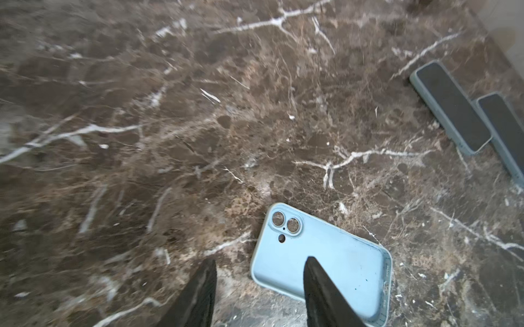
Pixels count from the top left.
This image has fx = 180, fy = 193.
How far to the left or right of where the gripper is pointing is the phone case at column 355, row 261? right 0.107 m
Forward gap along the gripper's axis between gripper tips and the phone case at column 355, row 261? 0.072 m
